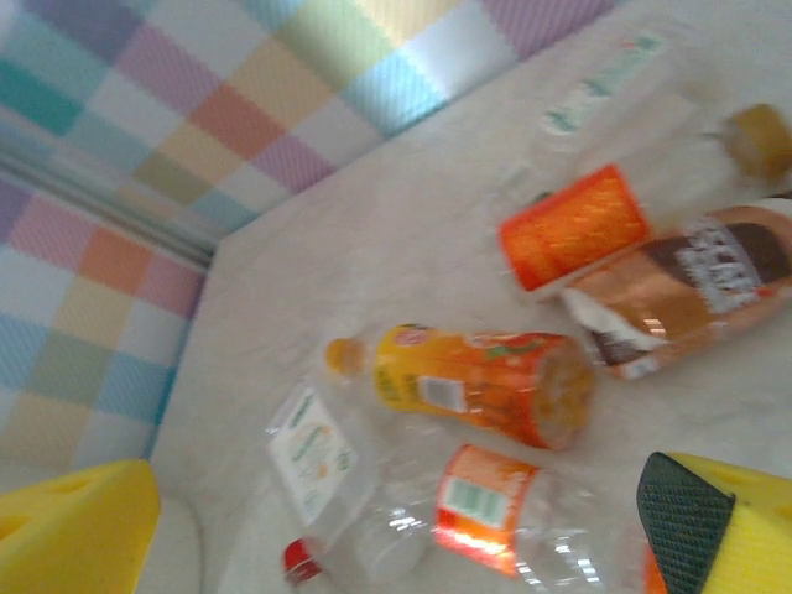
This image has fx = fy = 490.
What depth does the camera see the white label at in millimeters? -> 351 millimetres.
tcp to the orange-yellow bottle along the approach axis, how far
[millimeters] -> 151 millimetres.
Give me the side offset to the orange container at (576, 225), measured from the fingertips. [millimeters] -> 101 millimetres right.
Quick one: lateral offset from the jaws to the white label in millimeters? -> 59 millimetres left.
The orange-yellow bottle on the left side of the tool? Return a boolean. -> False
how far in front of the tool tip is the orange container, along the approach
[millimeters] -> 192 millimetres.
